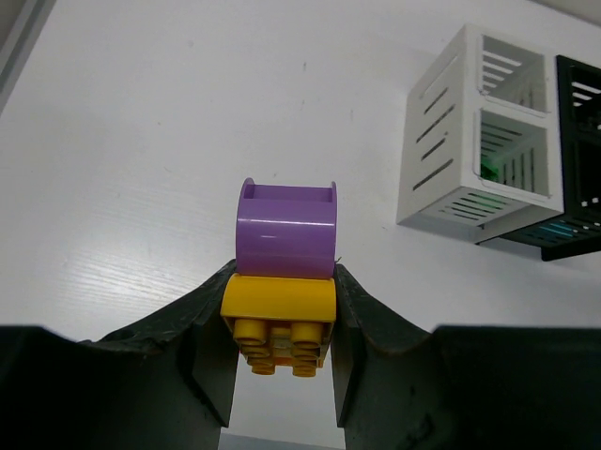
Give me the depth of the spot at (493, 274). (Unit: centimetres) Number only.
45.4
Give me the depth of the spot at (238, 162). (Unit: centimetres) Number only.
41.8
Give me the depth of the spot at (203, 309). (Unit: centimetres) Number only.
9.2
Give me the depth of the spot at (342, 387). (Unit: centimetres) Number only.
9.3
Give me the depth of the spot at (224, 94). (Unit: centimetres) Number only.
43.6
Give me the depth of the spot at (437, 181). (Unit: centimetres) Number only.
36.6
